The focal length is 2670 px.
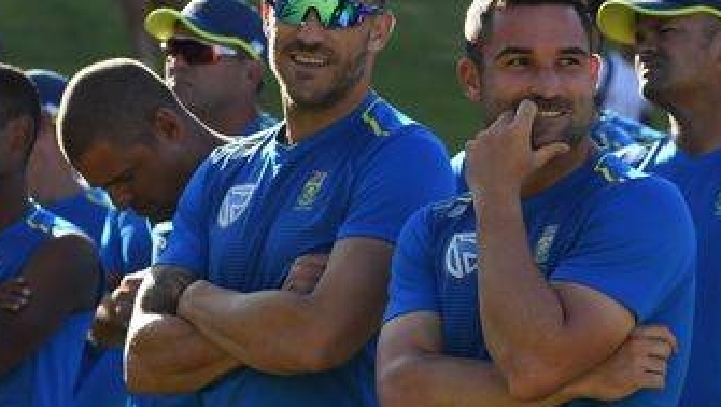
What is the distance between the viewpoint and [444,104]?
2385 cm

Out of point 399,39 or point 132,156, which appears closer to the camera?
point 132,156

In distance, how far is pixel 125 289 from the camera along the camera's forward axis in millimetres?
6805

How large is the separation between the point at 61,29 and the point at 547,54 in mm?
20476

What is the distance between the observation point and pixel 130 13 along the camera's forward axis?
23863 millimetres

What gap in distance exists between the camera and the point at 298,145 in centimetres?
608

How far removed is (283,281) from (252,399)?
0.91 ft

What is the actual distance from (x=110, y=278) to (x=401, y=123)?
2.47 meters

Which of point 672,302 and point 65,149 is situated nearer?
point 672,302

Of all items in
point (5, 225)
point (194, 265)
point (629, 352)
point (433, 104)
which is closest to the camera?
point (629, 352)

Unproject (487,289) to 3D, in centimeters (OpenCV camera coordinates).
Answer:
(25, 17, 515)

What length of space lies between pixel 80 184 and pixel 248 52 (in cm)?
128

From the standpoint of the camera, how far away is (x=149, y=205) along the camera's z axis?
6.77 meters

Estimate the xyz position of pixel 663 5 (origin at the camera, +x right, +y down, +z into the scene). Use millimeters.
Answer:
(776, -506, 6828)

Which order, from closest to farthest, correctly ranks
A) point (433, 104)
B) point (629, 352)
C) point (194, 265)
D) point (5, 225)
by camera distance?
point (629, 352) < point (194, 265) < point (5, 225) < point (433, 104)

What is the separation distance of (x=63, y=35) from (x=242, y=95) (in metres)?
17.4

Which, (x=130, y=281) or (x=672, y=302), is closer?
(x=672, y=302)

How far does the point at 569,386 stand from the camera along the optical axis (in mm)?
5187

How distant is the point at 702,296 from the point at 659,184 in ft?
4.62

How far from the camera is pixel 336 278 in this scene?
18.9 ft

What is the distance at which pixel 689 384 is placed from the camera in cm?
673

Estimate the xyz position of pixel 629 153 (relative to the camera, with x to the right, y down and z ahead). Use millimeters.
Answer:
(747, -138, 7415)

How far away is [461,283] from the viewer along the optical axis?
17.8 ft
